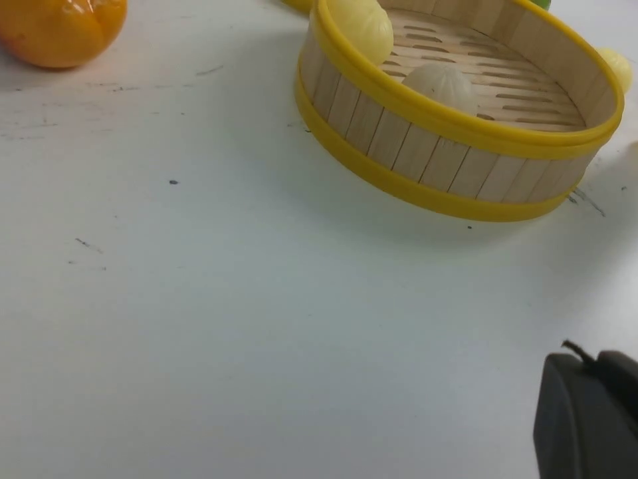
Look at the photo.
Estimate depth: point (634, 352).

approximately 33.0 cm

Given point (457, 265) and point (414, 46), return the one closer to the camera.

point (457, 265)

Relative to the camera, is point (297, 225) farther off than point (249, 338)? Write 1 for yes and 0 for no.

1

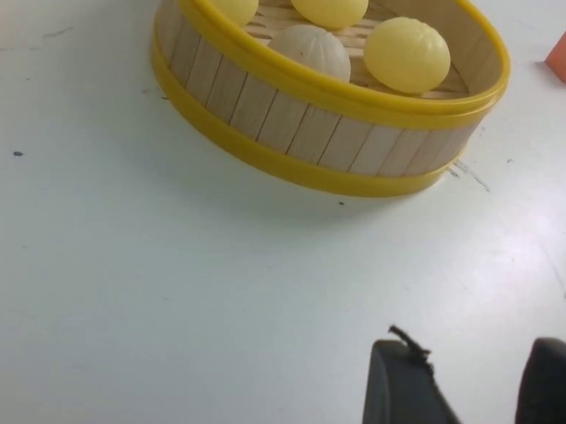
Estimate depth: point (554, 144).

approximately 52.0 cm

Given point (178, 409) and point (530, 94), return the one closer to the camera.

point (178, 409)

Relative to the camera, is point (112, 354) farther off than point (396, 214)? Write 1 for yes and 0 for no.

0

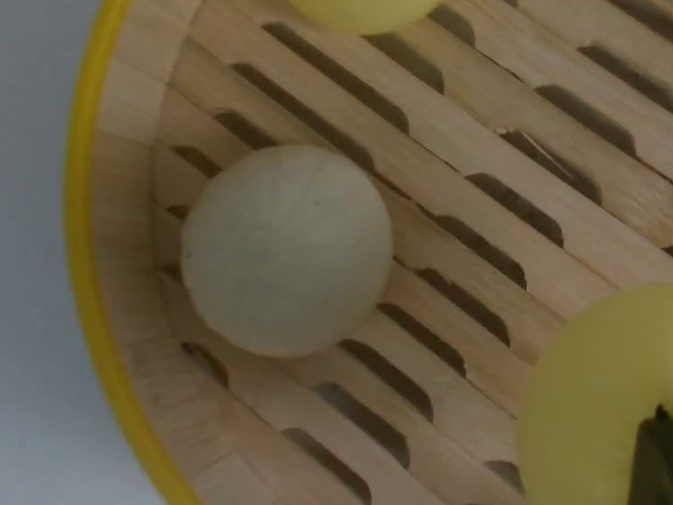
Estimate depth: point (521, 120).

approximately 20.7 cm

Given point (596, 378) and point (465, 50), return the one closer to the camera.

point (596, 378)

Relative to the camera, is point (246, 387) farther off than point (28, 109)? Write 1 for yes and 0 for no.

0

